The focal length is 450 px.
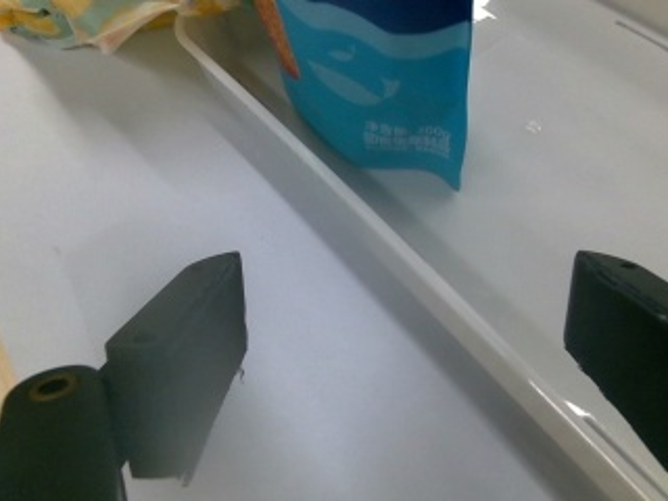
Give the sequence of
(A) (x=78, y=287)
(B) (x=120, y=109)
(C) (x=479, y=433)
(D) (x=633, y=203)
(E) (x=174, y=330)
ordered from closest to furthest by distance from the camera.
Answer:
(E) (x=174, y=330) < (C) (x=479, y=433) < (D) (x=633, y=203) < (A) (x=78, y=287) < (B) (x=120, y=109)

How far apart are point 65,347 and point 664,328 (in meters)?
0.218

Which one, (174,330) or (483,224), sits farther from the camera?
(483,224)

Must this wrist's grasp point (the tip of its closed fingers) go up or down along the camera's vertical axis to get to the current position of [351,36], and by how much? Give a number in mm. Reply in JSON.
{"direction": "up", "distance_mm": 81}

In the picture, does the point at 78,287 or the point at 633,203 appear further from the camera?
the point at 78,287

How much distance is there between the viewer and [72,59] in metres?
0.287

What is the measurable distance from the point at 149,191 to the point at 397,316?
13.9 cm

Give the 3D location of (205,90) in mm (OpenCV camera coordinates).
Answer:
(-71, -89, 258)

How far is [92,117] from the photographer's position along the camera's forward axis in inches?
10.31

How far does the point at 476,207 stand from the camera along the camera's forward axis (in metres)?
0.198

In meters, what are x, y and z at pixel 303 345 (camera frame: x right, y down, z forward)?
(-0.012, 0.039, 0.185)

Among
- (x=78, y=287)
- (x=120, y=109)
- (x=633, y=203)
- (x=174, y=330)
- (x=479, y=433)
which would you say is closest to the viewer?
(x=174, y=330)

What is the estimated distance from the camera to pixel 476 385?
0.548 feet

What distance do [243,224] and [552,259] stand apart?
138 millimetres

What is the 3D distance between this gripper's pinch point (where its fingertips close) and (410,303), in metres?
0.077

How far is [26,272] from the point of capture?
0.224 meters

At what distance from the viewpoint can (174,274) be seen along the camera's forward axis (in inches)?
8.24

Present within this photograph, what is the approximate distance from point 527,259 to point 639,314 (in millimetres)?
115

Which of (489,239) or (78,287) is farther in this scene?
(78,287)

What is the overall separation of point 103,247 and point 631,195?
9.56 inches

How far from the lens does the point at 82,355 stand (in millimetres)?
200

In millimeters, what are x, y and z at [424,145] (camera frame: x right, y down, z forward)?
(39, -44, 189)

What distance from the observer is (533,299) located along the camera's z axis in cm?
17.7

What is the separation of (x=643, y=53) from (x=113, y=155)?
0.281m

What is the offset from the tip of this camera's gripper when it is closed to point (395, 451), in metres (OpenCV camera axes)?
(0.006, 0.065, 0.051)

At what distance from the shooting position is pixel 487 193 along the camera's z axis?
0.200 metres

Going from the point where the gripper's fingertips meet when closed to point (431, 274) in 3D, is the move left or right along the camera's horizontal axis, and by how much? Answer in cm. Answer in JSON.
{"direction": "right", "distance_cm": 2.4}
